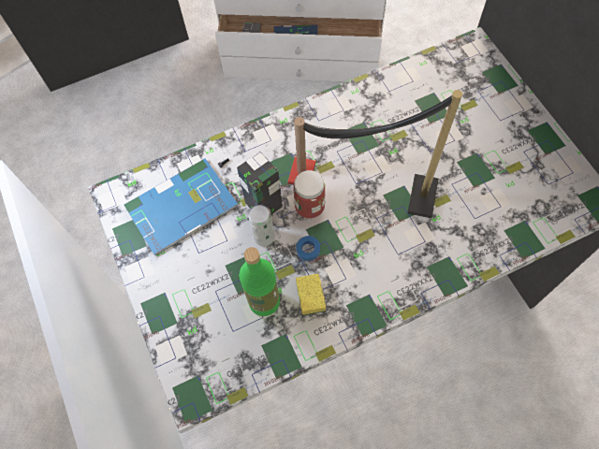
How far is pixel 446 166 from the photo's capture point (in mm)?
1592

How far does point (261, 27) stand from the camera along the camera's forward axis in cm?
266.2

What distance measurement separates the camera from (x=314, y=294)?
1.421 metres

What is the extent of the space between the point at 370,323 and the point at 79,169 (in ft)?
5.423

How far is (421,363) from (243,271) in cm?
114.9

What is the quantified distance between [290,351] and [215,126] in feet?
4.824

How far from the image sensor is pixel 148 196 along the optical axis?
156.3 centimetres

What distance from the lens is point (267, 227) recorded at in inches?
55.81

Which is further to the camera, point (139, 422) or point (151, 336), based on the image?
point (139, 422)

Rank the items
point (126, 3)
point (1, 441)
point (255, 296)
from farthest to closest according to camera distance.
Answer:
point (126, 3) → point (1, 441) → point (255, 296)

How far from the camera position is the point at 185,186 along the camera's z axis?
157.2 centimetres

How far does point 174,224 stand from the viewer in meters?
1.528

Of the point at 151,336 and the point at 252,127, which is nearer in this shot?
the point at 151,336

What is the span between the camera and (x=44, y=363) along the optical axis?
221.3 cm

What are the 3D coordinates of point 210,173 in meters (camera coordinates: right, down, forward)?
(-0.236, -0.135, 1.587)

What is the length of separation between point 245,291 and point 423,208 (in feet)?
1.709

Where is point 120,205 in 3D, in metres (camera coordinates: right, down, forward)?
(-0.468, -0.050, 1.571)
